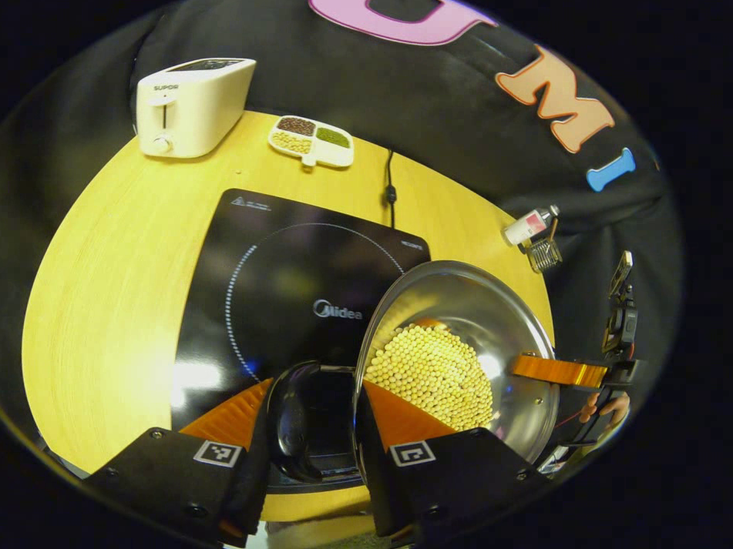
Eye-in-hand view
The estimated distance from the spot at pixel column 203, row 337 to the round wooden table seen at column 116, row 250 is 15.6 centimetres.
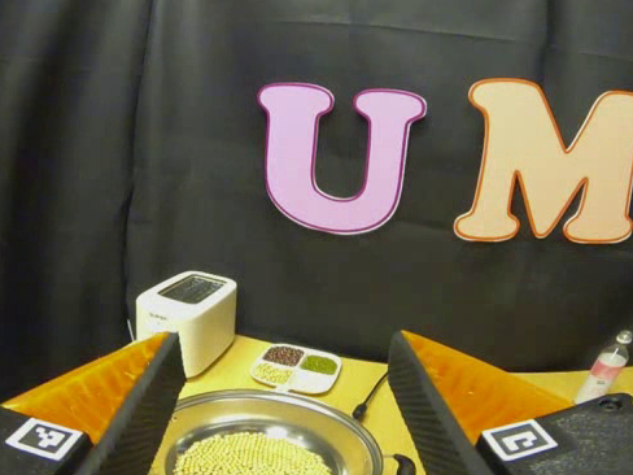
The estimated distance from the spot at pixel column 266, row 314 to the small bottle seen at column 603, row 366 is 67.4 centimetres.
